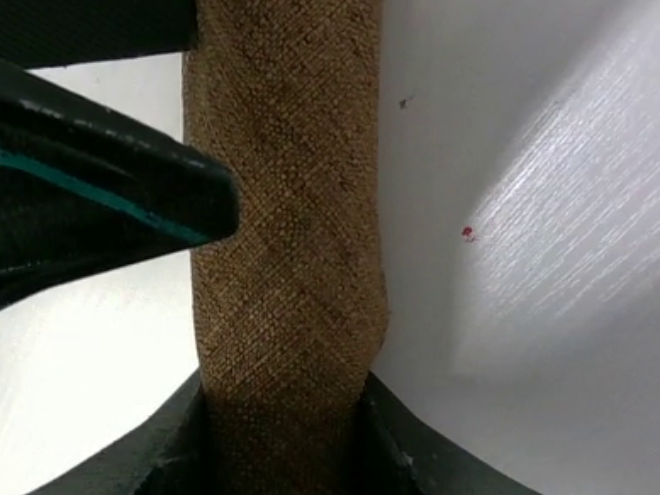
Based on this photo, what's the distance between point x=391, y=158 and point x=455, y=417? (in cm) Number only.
5.5
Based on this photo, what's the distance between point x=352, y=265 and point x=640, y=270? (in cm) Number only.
4.9
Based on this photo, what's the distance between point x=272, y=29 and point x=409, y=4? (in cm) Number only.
3.0
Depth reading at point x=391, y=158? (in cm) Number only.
13.4
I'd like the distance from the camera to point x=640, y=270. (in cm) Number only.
11.6
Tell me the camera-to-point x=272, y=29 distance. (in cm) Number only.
11.1
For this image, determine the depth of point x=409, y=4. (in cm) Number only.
12.6
